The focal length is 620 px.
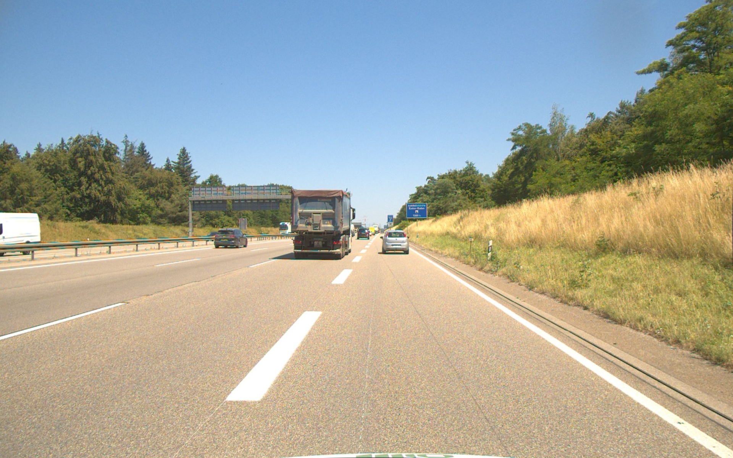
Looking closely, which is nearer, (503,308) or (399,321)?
(399,321)

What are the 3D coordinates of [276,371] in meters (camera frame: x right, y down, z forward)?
(-1.07, 1.56, 6.87)

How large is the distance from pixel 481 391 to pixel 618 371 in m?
1.84

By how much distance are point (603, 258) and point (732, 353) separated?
9068 millimetres

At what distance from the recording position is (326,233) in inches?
1215

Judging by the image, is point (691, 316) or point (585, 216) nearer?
point (691, 316)

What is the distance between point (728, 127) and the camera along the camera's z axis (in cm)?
3252

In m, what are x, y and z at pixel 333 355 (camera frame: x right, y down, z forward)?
(-0.47, 1.51, 7.52)

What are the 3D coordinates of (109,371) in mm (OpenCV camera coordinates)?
(-2842, 1503, 6660)

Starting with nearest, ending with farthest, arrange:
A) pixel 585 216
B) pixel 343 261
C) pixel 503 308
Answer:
pixel 503 308 → pixel 585 216 → pixel 343 261

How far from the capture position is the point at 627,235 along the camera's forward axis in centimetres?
1566

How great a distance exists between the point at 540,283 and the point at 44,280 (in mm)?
13844

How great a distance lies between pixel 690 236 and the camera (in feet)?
41.0

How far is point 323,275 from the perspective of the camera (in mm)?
20174

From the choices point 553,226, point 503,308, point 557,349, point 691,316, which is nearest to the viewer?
point 557,349

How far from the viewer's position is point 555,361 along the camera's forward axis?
725cm

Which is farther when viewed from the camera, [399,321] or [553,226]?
[553,226]

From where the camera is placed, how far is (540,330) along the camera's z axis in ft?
31.0

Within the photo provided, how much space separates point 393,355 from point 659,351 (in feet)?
11.2

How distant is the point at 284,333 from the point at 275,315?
6.46ft

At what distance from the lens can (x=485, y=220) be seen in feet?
129

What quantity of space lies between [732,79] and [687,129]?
9.20 metres

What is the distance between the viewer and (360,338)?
342 inches
